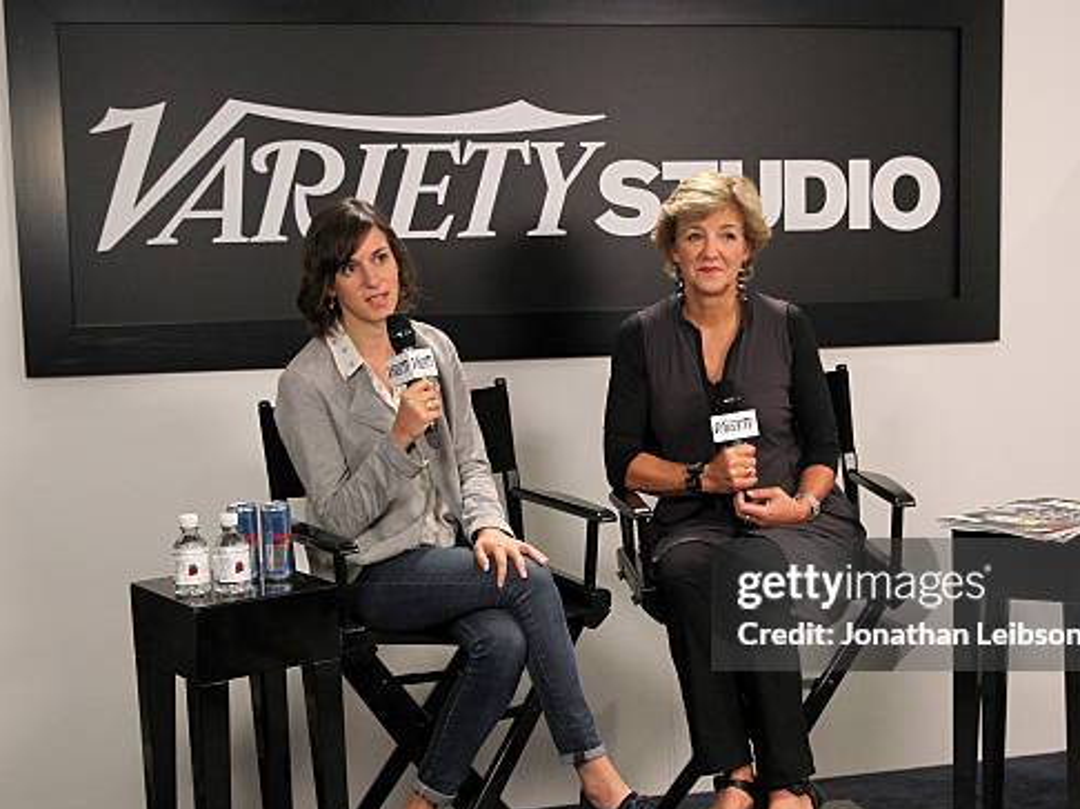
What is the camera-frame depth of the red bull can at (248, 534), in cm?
331.4
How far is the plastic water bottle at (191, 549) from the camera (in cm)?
328.1
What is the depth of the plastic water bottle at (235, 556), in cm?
327.1
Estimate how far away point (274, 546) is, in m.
3.33
